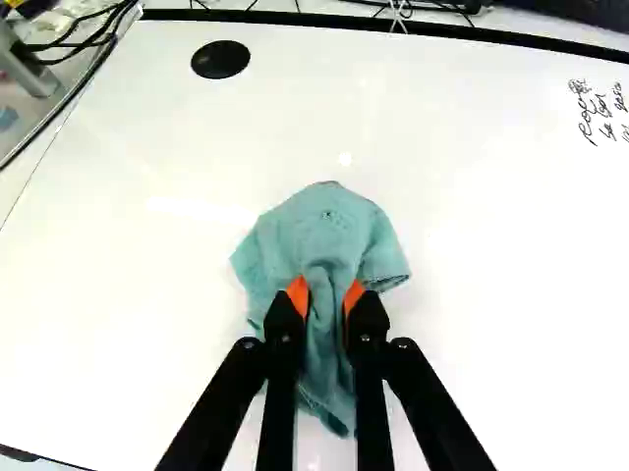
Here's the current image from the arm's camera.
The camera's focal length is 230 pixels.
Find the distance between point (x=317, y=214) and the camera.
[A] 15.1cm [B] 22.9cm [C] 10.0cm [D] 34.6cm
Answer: [A]
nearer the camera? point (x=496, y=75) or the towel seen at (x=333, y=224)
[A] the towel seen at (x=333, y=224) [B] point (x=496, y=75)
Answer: [A]
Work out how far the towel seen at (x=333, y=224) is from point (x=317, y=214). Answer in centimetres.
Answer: 1.4cm
